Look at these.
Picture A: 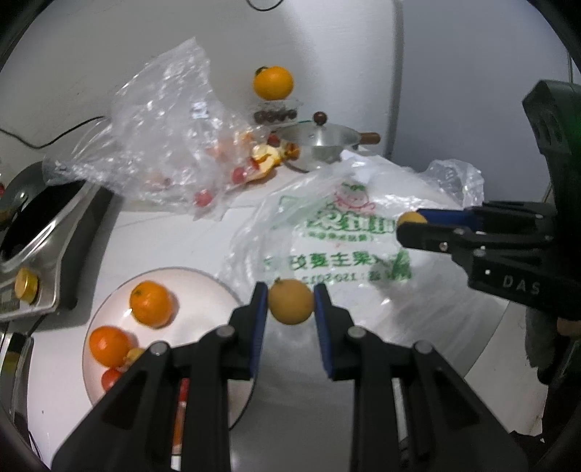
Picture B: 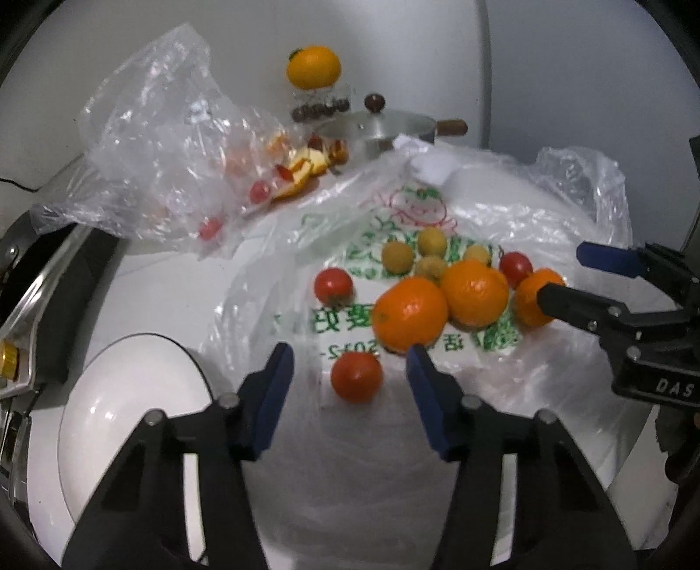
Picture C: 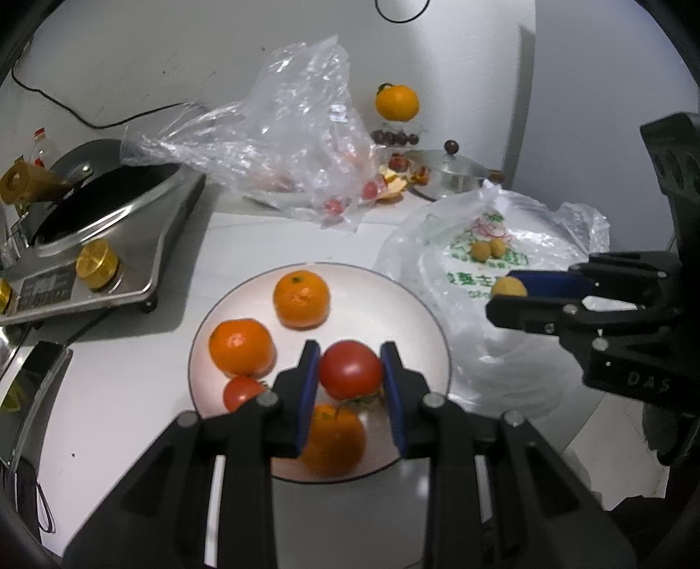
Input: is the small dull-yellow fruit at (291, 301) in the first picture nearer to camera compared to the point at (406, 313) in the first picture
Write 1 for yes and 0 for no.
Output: 1
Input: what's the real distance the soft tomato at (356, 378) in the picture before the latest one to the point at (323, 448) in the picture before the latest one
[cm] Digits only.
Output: 4.4
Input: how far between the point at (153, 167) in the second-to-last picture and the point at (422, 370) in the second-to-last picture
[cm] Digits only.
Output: 31.1
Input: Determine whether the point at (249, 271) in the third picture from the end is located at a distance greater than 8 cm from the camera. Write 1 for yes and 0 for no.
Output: 1
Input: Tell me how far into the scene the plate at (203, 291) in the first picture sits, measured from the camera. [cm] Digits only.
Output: 19.4
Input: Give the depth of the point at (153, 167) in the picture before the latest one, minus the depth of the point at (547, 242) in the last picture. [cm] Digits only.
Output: -8.6
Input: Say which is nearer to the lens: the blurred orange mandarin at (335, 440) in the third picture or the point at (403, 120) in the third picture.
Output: blurred orange mandarin at (335, 440) in the third picture
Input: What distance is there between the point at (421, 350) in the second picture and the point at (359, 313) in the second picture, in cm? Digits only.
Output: 8.3
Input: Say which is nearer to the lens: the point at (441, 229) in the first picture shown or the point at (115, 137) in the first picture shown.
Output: point at (441, 229) in the first picture shown
